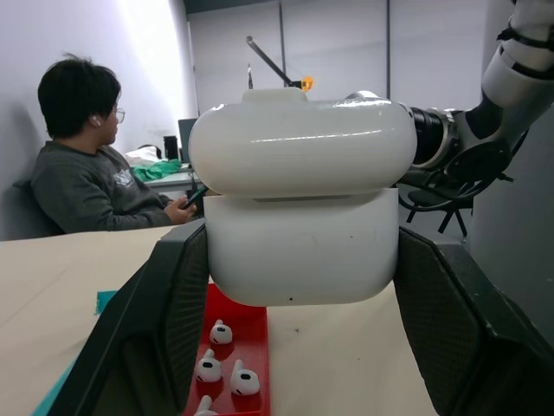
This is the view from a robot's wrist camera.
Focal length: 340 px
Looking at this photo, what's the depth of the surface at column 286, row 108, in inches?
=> 3.2 inches
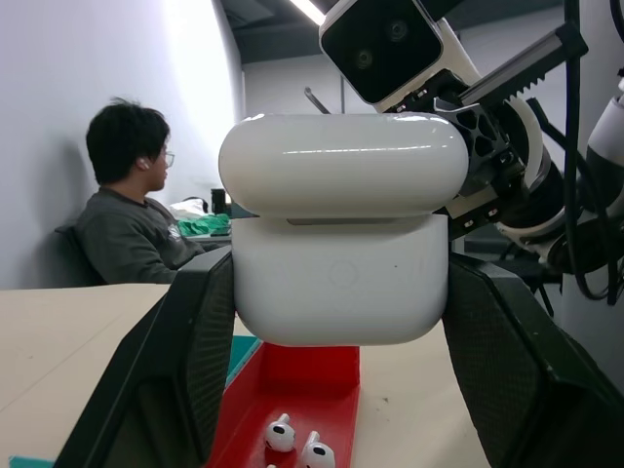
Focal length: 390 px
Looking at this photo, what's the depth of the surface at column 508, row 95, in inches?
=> 5.3 inches
